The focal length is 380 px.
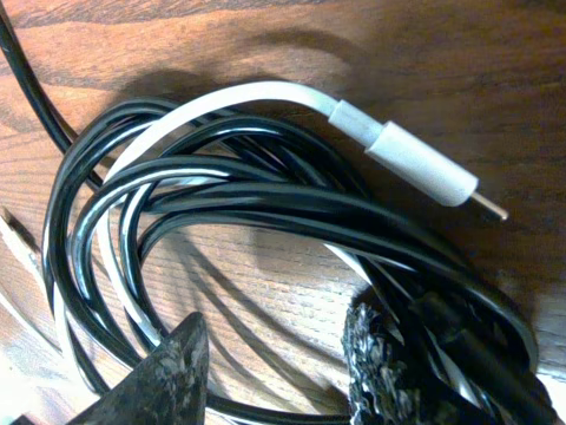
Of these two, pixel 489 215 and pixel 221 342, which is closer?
pixel 489 215

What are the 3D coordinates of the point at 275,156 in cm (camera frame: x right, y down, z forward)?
(-0.2, -1.1, 7.9)

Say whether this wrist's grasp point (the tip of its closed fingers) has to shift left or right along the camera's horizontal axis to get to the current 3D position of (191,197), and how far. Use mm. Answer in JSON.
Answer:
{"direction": "left", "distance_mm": 17}

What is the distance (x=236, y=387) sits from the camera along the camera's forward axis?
0.145 m

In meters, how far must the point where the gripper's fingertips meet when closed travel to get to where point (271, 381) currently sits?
0.042

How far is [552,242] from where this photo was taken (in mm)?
64

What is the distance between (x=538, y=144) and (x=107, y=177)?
0.307ft

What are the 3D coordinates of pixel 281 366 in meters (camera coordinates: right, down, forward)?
(-0.001, 0.049, 0.123)

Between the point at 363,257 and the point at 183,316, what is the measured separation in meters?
0.090

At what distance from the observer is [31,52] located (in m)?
0.120

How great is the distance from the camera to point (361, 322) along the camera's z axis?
86mm

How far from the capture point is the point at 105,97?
0.110m

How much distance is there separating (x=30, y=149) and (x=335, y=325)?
137 mm

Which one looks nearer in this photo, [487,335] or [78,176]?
[487,335]

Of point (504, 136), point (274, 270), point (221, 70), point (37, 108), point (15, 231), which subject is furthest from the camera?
point (15, 231)

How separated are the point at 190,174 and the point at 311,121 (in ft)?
0.092

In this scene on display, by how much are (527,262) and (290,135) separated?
0.048 metres

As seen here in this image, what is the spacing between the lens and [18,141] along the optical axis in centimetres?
15.3

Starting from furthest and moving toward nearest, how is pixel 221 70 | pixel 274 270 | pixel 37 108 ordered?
pixel 37 108, pixel 274 270, pixel 221 70

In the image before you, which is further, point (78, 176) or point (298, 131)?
point (78, 176)

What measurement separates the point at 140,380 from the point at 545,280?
2.82 inches

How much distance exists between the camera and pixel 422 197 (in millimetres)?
73

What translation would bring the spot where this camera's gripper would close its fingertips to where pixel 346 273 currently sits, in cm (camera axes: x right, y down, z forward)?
(1.8, -2.0, -0.4)

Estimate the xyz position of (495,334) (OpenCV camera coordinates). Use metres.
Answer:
(0.036, 0.021, 0.066)

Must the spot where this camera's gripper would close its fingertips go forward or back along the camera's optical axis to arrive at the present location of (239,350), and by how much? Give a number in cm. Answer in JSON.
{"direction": "forward", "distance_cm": 3.7}

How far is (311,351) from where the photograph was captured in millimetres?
111

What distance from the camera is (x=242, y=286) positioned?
11.5cm
